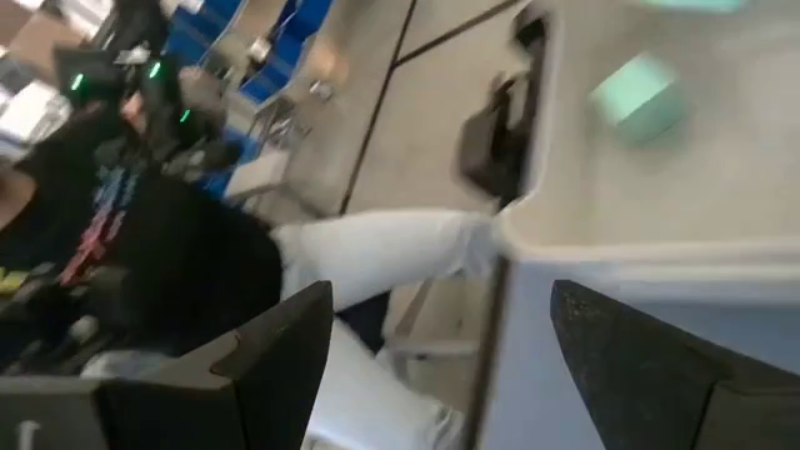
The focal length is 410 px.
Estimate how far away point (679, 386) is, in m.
0.06
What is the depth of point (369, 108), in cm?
230.7
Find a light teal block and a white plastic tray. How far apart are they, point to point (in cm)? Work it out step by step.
Light teal block: pixel (638, 99), depth ≈ 21.2 cm
White plastic tray: pixel (690, 198), depth ≈ 20.0 cm
Offset in the image plane ≈ 5.6 cm
Depth offset = 21.2 - 20.0 = 1.2 cm
Distance = √(offset in the image plane² + depth offset²) = √(5.6² + 1.2²) = 5.7 cm
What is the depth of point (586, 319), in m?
0.09
